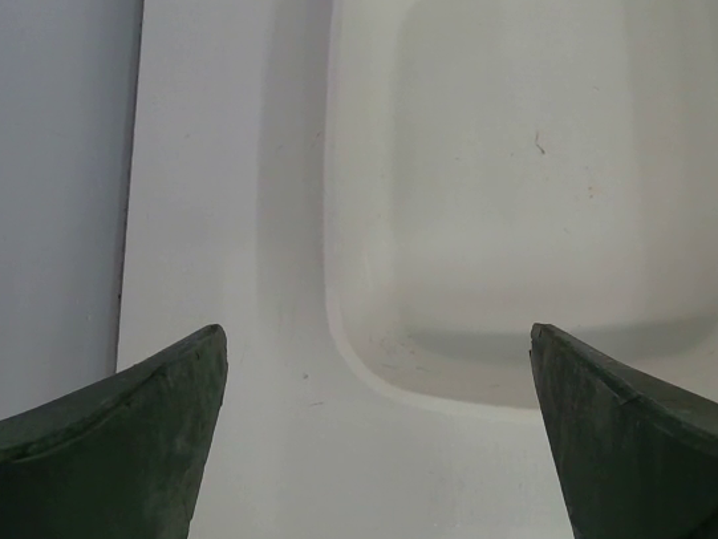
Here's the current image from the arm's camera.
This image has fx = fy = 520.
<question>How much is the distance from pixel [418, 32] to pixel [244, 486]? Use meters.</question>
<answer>0.371 meters</answer>
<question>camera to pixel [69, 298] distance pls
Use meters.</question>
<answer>0.433 meters</answer>
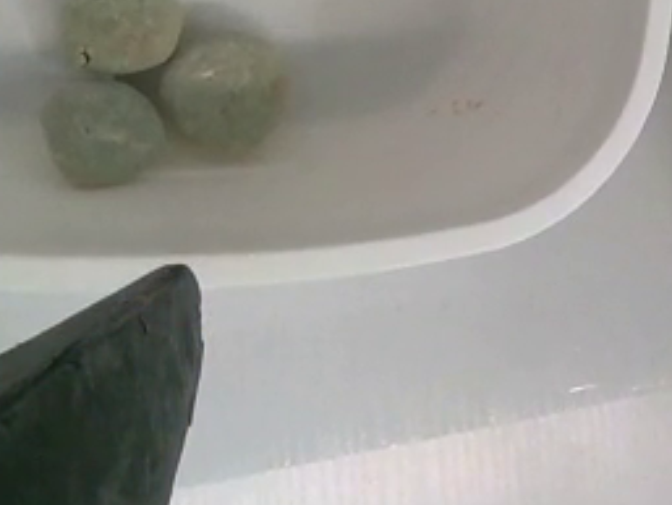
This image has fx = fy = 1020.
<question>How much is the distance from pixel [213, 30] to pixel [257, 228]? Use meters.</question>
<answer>0.075 meters</answer>
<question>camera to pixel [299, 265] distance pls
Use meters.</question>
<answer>0.246 meters</answer>
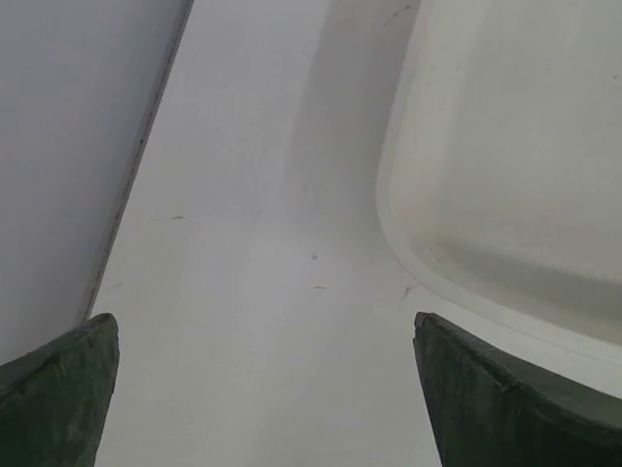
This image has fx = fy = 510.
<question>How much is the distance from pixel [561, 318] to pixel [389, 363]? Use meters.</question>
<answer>0.102 meters</answer>
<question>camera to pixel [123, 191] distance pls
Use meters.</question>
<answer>0.422 meters</answer>
